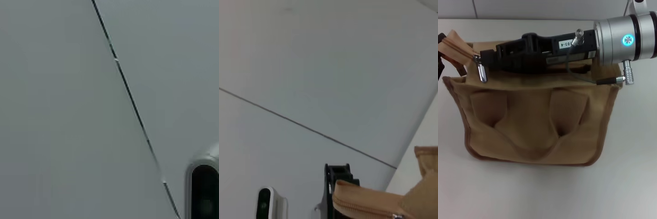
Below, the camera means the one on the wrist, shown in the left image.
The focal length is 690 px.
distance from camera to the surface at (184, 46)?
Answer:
99.3 centimeters
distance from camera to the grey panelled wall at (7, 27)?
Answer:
84.9 centimeters
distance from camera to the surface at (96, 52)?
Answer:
101.3 centimeters
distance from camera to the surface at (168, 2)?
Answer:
100.5 centimeters
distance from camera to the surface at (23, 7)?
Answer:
90.0 centimeters
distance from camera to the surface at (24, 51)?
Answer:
85.8 centimeters
